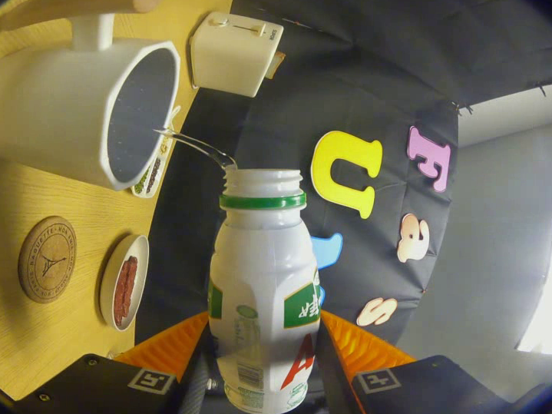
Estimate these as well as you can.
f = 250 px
Input: depth of the white cup at (71, 107)
Options: 1.3 centimetres | 5.5 centimetres | 3.4 centimetres | 2.1 centimetres
Output: 5.5 centimetres
Input: At what distance from the camera does the white toaster at (235, 51) appear?
Options: 66.5 centimetres | 39.6 centimetres
Output: 39.6 centimetres
Input: Compare the small white dish at (123, 281) with the white plastic bottle at (262, 289): which one is closer to the camera?
Options: the white plastic bottle | the small white dish
Output: the white plastic bottle
